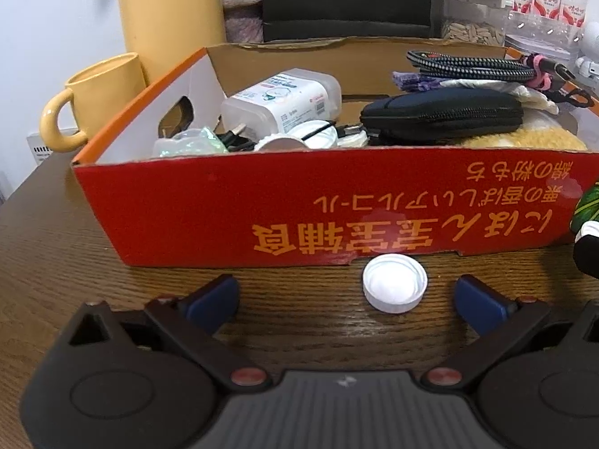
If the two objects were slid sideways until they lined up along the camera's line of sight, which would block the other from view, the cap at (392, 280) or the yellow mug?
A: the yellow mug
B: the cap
B: the cap
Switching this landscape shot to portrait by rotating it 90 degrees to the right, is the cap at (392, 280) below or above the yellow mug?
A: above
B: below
B: below
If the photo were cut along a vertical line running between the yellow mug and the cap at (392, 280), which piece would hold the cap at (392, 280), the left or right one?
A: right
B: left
A: right
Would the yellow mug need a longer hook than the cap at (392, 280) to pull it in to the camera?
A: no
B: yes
B: yes
